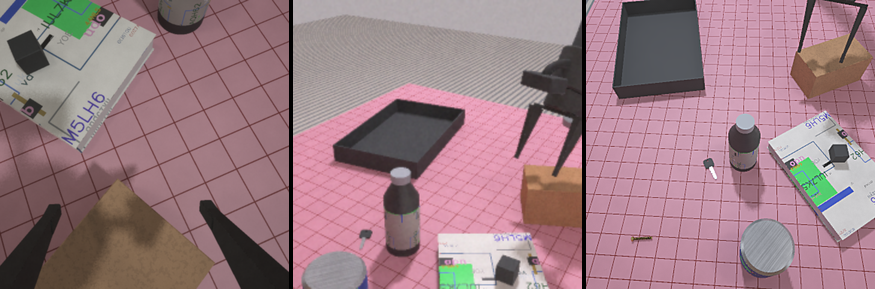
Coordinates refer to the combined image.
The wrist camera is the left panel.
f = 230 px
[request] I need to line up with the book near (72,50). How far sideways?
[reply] 5.6 centimetres to the left to line up with the book near (72,50).
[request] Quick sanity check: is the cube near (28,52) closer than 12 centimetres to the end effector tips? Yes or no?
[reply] No
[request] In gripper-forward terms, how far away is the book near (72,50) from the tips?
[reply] Still 15.6 centimetres.
